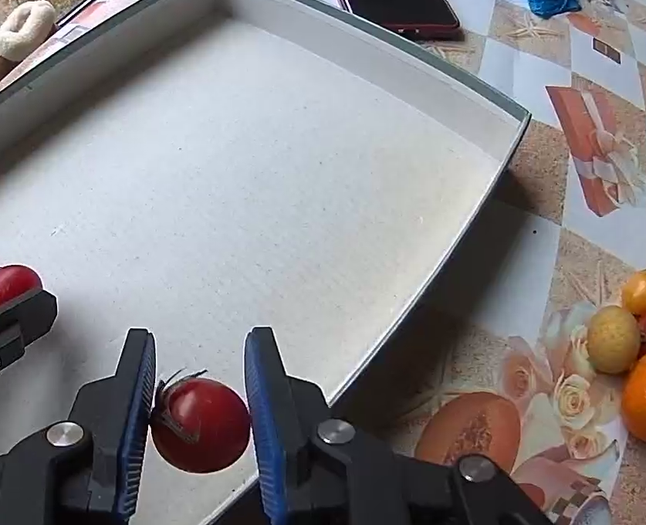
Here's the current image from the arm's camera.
Give me the direct distance from the surface at column 342, row 18 to the surface at column 431, row 156.
86 millimeters

what is distance of the surface at column 485, row 348 to the camera
182 millimeters

How far away from the viewer does the surface at column 441, row 38 sit?
275 millimeters

